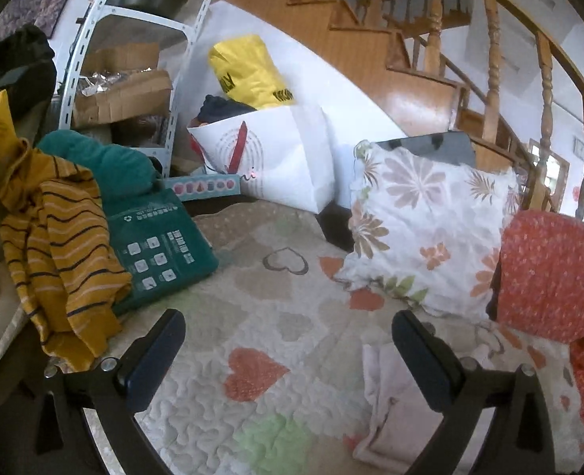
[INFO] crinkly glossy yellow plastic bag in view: 1.
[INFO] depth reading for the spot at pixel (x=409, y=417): 9.0 in.
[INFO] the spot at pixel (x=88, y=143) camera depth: 14.1 in.
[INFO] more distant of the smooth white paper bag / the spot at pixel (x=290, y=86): The spot at pixel (x=290, y=86).
